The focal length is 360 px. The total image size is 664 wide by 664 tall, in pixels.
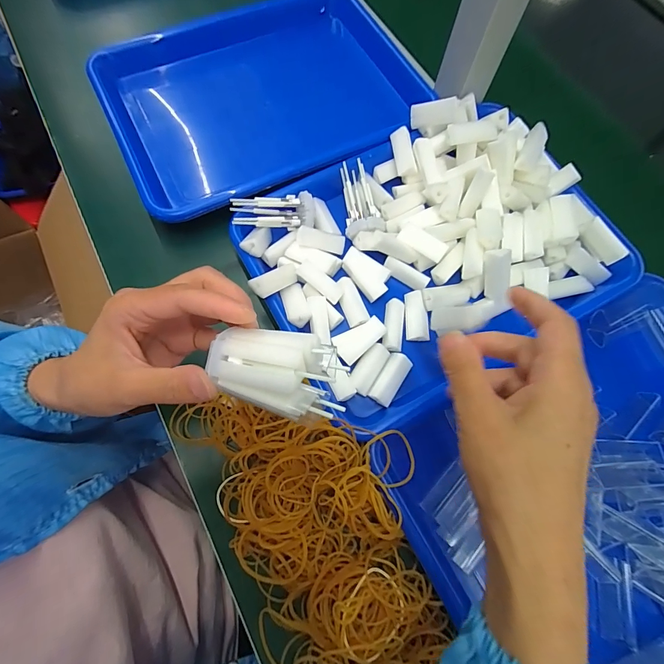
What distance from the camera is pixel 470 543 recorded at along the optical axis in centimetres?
27.1

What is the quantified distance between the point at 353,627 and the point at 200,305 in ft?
0.774

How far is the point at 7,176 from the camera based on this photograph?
0.684 meters

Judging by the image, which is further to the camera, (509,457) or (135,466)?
(135,466)

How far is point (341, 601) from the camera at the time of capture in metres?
0.238

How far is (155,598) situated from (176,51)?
561 millimetres

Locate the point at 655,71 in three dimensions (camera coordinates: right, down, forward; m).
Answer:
(0.783, -0.630, 0.865)

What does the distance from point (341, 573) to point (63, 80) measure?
596 mm

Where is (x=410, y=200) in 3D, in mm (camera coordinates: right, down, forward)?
(80, -133, 361)

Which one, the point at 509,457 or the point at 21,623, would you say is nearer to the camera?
the point at 509,457

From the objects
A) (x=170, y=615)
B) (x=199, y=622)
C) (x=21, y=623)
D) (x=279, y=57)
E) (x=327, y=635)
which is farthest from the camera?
(x=279, y=57)

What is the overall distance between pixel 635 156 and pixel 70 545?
1.399m

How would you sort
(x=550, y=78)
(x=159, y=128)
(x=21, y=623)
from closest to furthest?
(x=21, y=623)
(x=159, y=128)
(x=550, y=78)

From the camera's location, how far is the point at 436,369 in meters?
0.317

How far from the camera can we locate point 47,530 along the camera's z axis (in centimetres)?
21.4

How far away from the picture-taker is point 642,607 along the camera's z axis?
10.79 inches

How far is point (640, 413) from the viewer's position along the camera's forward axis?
12.25 inches

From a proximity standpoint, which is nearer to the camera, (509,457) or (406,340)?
(509,457)

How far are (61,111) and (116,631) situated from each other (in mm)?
516

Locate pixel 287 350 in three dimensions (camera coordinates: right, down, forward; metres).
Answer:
(-0.022, 0.010, 0.181)

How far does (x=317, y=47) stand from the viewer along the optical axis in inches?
18.96

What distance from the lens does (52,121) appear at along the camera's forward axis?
41.4cm

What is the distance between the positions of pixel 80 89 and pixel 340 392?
473 mm
